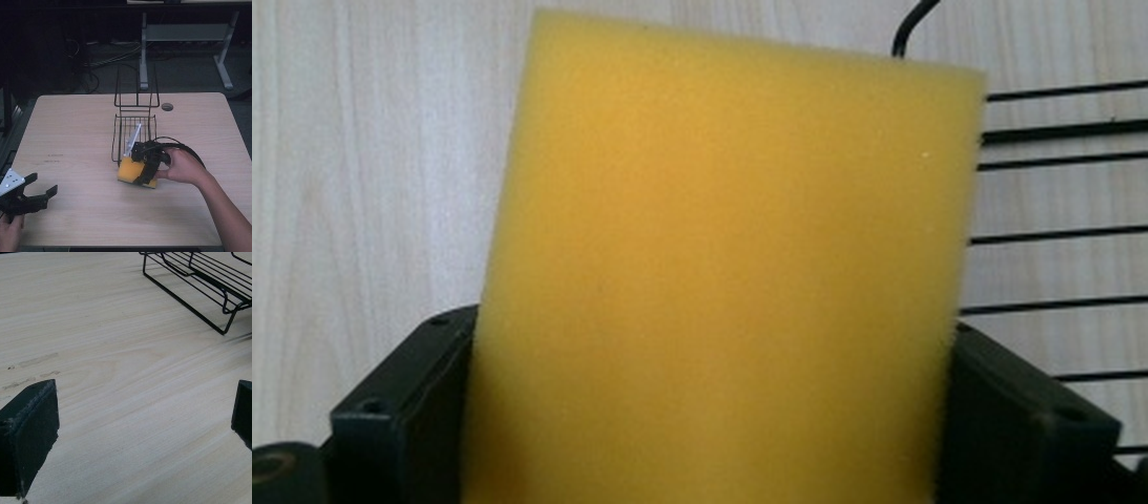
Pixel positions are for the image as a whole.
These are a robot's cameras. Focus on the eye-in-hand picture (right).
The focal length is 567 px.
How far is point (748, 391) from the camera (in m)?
0.075
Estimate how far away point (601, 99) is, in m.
0.075
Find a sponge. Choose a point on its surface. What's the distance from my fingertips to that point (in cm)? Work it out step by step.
Where the fingertips would meet: at (677, 328), depth ≈ 11.2 cm
Sponge: at (717, 307), depth ≈ 7.5 cm
Forward = object depth − fingertip depth = 7.5 − 11.2 = -3.7 cm
Right of the fingertips ≈ 0.2 cm
Down from the fingertips ≈ -0.5 cm
Distance = √(forward² + right² + down²) = √((-3.7)² + 0.2² + (-0.5)²) = 3.7 cm
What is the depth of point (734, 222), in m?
0.074
